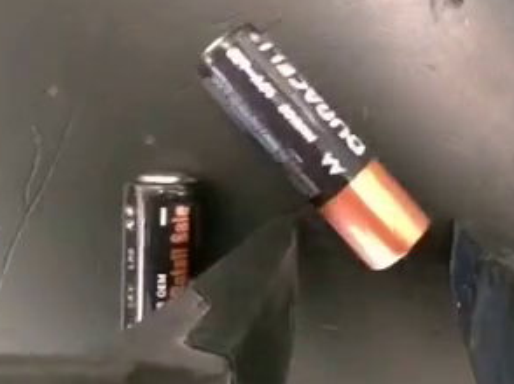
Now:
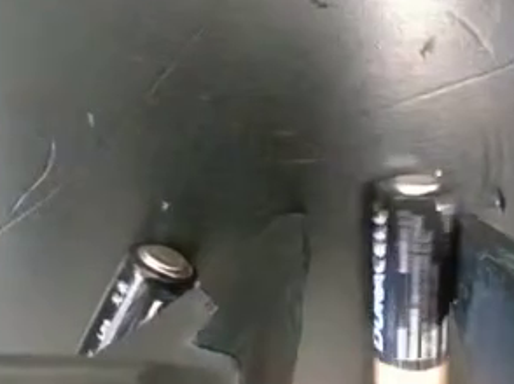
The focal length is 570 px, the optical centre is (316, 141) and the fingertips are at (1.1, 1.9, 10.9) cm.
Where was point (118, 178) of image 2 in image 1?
[99, 134]
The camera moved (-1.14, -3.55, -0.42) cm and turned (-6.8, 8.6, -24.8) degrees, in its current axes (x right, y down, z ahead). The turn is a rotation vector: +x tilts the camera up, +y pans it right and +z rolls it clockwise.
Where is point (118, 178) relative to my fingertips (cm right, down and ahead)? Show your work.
Match in image 1: (99, 134)
Lens distortion: small
Without the rotation = (99, 134) rotated by (6.8, -8.6, 24.8) degrees = (33, -53)
Disparity in y = -53 - 178 = -231 px
Pixels from centre = -53 - 141 = -194 px
Depth = (focal length * move down - pixels from centre * move ahead) / disparity = (570 * (-3.55) - (-194) * (-0.42)) / (-231) = (-2023.5 - 81.48) / (-231) = -2104.98 / (-231) = 9.1 cm
Right of the camera = (x - centre x) * depth / focal length = (118 - 316) * 9.1 / 570 = -3.2 cm
Down from the camera = (y - centre y) * depth / focal length = (178 - 141) * 9.1 / 570 = 0.6 cm
From the fingertips = (right, down, depth) - fingertips = (-3.2, 0.6, 9.1) - (1.1, 1.9, 10.9) = (-4.3, -1.3, -1.8) cm
Is that point where the fingertips would close? no
